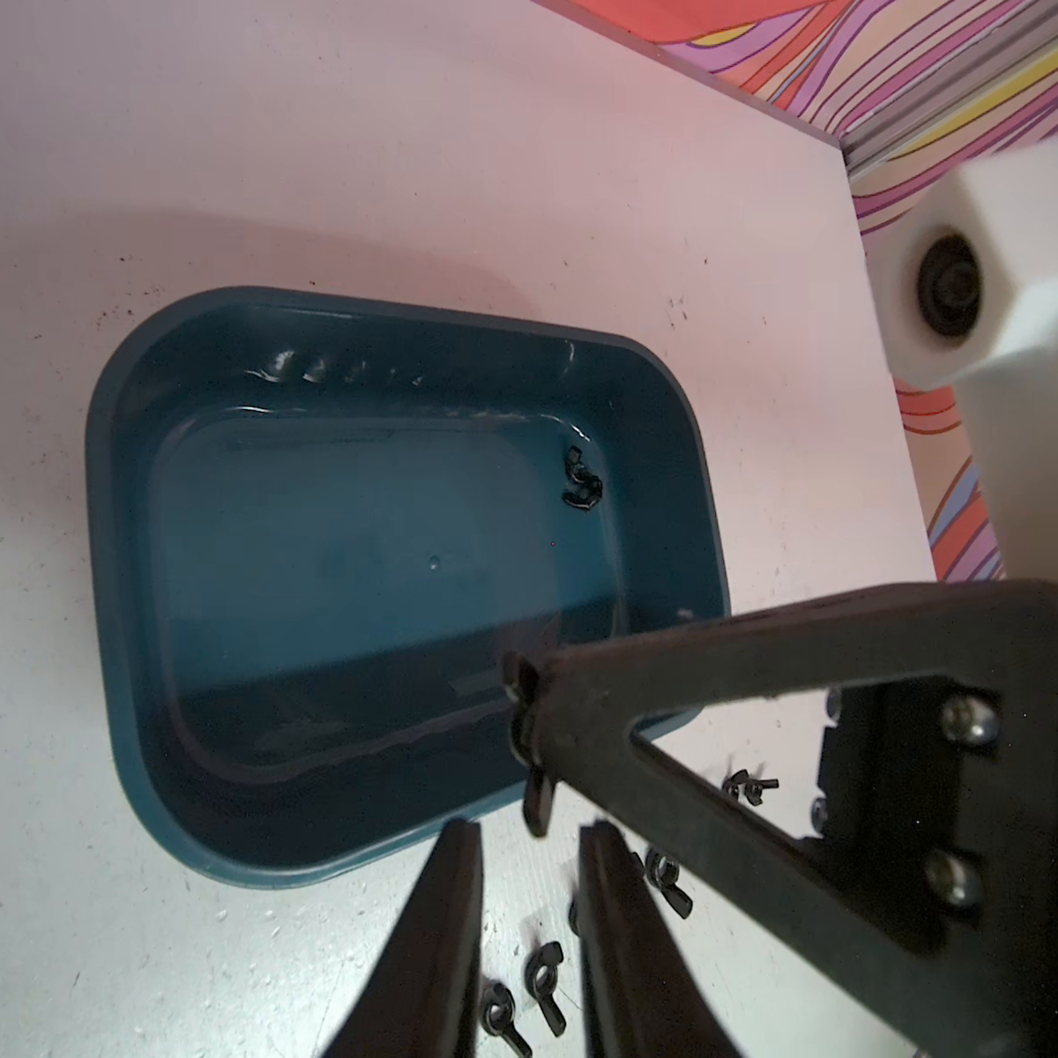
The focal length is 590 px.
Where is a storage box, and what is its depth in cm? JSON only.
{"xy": [110, 551], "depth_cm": 15.4}
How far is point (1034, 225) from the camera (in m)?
0.102
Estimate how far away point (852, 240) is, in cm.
58.0
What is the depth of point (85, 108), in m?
0.218
